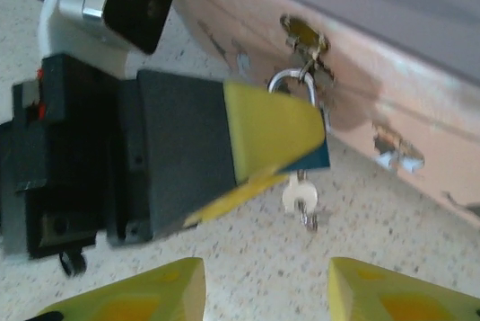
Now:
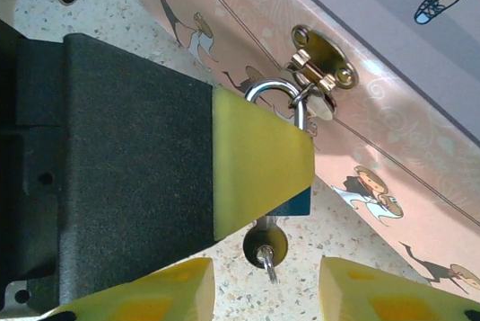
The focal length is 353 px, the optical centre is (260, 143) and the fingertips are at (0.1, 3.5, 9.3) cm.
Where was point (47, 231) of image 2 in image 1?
[142, 193]
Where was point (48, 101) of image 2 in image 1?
[134, 114]
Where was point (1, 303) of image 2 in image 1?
[121, 235]
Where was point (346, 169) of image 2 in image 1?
[370, 132]
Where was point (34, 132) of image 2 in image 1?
[130, 133]
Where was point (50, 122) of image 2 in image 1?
[137, 127]
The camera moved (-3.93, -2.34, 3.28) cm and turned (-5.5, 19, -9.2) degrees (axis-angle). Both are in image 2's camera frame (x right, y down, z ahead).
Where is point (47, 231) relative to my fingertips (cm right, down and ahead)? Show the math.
Match in image 1: (142, 193)
Lens distortion: small
Corrected for the turn = (142, 193) rotated by (5.5, -19, 9.2) degrees = (-14, 131)
Shift in y = 131 - 231 = -100 px
Pixels from centre = 131 - 143 = -12 px
Depth = (focal length * move down - pixels from centre * move ahead) / shift = (353 * (-2.34) - (-12) * 3.28) / (-100) = (-826.02 - (-39.36)) / (-100) = -786.66 / (-100) = 7.9 cm
Right of the camera = (x - centre x) * depth / focal length = (47 - 260) * 7.9 / 353 = -4.8 cm
Down from the camera = (y - centre y) * depth / focal length = (231 - 143) * 7.9 / 353 = 2.0 cm
From the fingertips = (right, down, depth) - fingertips = (-4.8, 2.0, 7.9) - (0.1, 3.5, 9.3) = (-4.9, -1.5, -1.4) cm
Between the fingers? no
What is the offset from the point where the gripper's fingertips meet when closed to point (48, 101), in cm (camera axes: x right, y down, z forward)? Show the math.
Match in image 1: (134, 114)
Lens distortion: small
Corrected for the turn = (134, 114) rotated by (5.5, -19, 9.2) degrees = (-14, 35)
Shift in y = 35 - 101 = -66 px
Pixels from centre = 35 - 143 = -108 px
Depth = (focal length * move down - pixels from centre * move ahead) / shift = (353 * (-2.34) - (-108) * 3.28) / (-66) = (-826.02 - (-354.24)) / (-66) = -471.78 / (-66) = 7.1 cm
Right of the camera = (x - centre x) * depth / focal length = (48 - 260) * 7.1 / 353 = -4.3 cm
Down from the camera = (y - centre y) * depth / focal length = (101 - 143) * 7.1 / 353 = -0.8 cm
From the fingertips = (right, down, depth) - fingertips = (-4.3, -0.8, 7.1) - (0.1, 3.5, 9.3) = (-4.4, -4.3, -2.2) cm
Between the fingers? no
